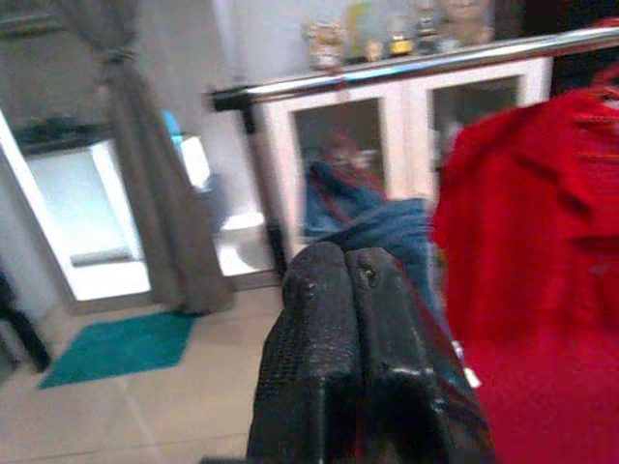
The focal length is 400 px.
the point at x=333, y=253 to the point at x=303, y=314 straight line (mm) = 21
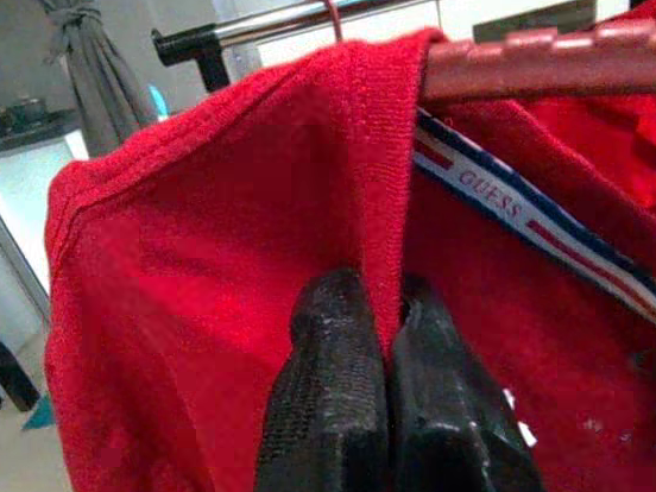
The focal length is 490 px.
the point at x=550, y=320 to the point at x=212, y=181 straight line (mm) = 80
